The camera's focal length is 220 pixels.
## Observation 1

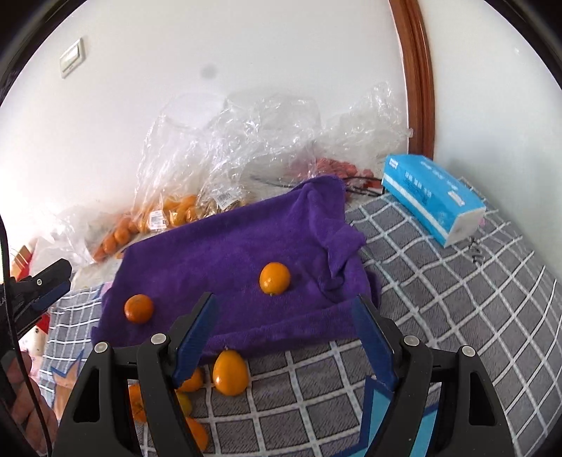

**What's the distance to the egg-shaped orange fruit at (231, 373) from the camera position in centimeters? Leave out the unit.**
15.2

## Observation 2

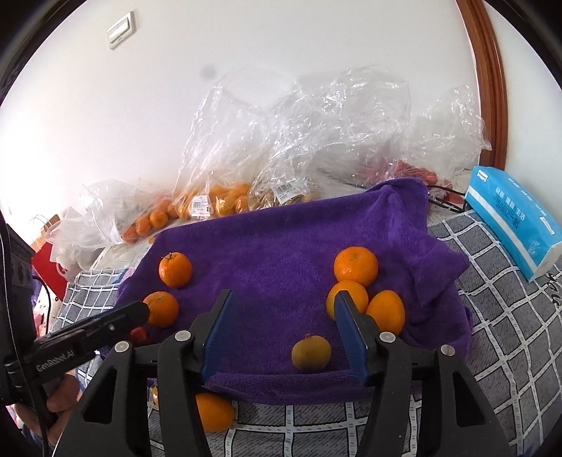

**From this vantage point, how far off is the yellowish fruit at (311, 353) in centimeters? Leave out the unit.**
12.8

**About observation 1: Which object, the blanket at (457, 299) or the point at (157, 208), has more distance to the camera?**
point at (157, 208)

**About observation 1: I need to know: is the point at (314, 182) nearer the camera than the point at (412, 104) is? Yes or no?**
yes

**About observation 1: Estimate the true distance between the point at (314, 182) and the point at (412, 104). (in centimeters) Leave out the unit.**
37.2

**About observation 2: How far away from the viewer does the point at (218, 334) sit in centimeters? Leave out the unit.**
8.0

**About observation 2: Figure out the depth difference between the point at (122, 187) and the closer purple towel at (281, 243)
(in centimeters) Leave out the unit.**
5.8

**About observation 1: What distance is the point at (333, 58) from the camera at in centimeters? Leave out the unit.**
33.6

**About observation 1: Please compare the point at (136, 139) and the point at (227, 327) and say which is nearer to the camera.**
point at (227, 327)

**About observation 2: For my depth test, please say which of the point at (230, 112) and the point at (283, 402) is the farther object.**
point at (230, 112)

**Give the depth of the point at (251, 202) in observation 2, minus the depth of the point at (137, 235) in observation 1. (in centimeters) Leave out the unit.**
-9.0

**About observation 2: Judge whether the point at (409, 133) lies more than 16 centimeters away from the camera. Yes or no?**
yes

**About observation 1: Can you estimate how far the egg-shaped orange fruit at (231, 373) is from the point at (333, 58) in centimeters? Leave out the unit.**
55.3

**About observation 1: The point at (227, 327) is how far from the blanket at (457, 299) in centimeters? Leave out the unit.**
24.6

